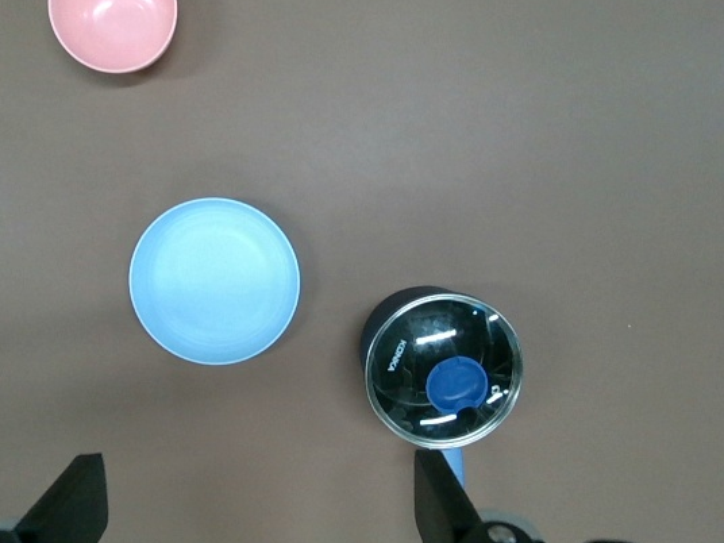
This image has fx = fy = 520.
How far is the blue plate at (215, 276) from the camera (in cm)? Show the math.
True span ≈ 19.8 cm
Edge pixels: (130, 280), (299, 280)
Span in the image = 299 - 130 = 169 px
Distance = focal length × true span / span in the image = 520 × 19.8 / 169 = 60.9 cm
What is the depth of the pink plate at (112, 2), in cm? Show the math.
True span ≈ 13.7 cm
Edge pixels: (49, 8), (176, 8)
Span in the image = 176 - 49 = 127 px
Distance = focal length × true span / span in the image = 520 × 13.7 / 127 = 56.1 cm
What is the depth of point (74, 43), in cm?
57.9
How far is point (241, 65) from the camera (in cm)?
60.6
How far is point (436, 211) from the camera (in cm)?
62.8
